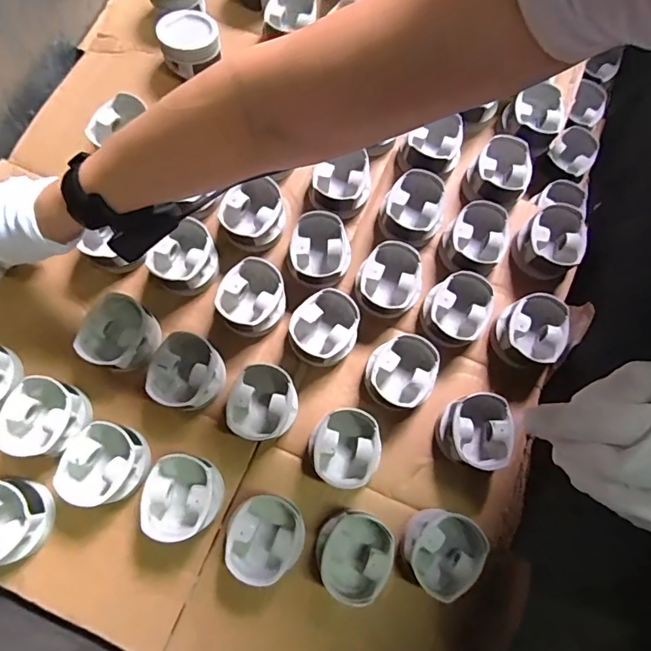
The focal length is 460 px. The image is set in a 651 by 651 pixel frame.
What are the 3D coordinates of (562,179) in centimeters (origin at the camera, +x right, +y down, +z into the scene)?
(31.4, -19.4, 61.1)

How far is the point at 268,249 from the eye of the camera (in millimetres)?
555

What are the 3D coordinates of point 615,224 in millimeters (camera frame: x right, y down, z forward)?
(404, -141, 642)

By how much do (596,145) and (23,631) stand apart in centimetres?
84.4

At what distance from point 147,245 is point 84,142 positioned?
24.4 centimetres

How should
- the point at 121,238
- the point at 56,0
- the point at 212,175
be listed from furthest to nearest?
the point at 56,0
the point at 121,238
the point at 212,175

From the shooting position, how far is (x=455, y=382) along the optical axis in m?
0.522

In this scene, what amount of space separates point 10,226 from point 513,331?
1.652ft

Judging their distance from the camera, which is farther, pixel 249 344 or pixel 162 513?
pixel 249 344

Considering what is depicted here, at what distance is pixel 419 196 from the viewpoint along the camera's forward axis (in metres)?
0.540

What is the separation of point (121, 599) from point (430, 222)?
0.501 m

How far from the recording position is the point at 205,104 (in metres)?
0.306

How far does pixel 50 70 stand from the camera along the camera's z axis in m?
0.606

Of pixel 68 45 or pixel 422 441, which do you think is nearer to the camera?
pixel 422 441

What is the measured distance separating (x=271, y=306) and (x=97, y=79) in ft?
1.293

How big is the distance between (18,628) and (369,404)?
1.268 ft

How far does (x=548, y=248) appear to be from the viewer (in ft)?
1.785

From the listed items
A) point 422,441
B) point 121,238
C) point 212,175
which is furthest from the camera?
point 422,441

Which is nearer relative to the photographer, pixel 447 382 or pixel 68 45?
pixel 447 382

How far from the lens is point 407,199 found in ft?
1.771

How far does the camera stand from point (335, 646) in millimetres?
453

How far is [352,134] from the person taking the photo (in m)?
0.284

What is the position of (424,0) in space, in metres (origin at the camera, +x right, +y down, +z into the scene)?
(0.047, -0.156, 0.220)
